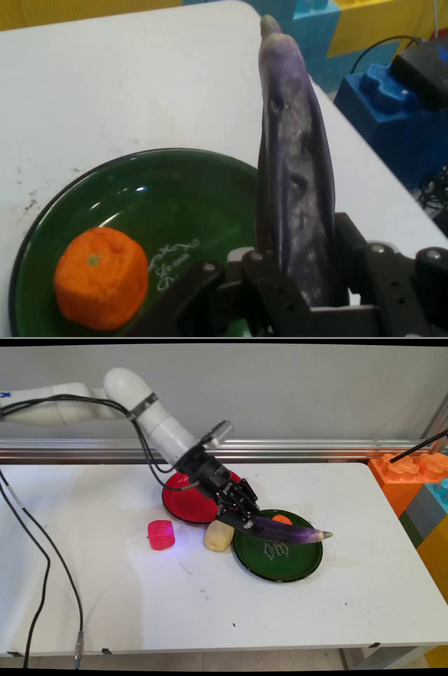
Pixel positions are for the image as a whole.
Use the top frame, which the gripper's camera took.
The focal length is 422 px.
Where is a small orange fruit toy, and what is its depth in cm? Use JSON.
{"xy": [101, 277], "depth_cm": 28.0}
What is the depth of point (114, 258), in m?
0.289
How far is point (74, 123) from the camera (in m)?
0.430
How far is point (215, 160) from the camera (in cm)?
38.4
